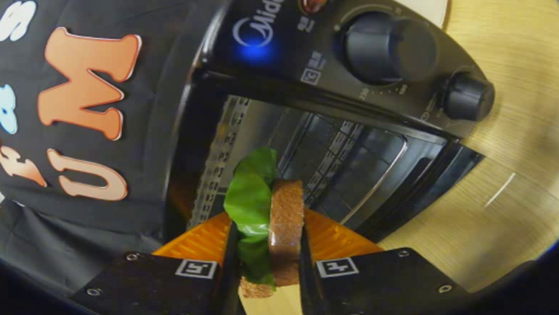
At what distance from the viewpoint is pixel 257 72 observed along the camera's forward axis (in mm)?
83

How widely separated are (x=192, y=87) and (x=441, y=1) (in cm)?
24.0

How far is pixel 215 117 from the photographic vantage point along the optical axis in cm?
9.9

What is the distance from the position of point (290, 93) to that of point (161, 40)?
0.514 meters

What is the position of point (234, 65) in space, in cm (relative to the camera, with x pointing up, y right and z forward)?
(3.9, -1.6, 7.9)

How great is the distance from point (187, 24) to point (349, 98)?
1.671ft

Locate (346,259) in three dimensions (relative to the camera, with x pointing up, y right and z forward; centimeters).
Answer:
(-4.7, 2.7, 8.3)

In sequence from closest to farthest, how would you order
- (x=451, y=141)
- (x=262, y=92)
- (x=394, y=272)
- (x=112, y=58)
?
(x=394, y=272)
(x=262, y=92)
(x=451, y=141)
(x=112, y=58)

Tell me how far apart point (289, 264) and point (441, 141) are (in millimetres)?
130

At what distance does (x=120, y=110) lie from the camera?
502mm

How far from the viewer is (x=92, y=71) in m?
0.416

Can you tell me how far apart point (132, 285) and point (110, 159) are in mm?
693

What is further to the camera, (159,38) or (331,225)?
(159,38)

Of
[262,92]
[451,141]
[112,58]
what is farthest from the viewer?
[112,58]

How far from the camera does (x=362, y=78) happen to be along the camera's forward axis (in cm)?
9.2

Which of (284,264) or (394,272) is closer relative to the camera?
(394,272)

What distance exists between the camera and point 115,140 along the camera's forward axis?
0.546m

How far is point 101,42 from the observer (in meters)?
0.382

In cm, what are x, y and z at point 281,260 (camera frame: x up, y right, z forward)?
(-6.1, 0.2, 11.1)

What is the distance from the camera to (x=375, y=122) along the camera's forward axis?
11.6 cm

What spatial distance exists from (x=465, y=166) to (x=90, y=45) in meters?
0.725

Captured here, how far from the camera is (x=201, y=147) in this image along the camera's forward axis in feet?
0.354

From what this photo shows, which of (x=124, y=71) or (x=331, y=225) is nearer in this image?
(x=331, y=225)
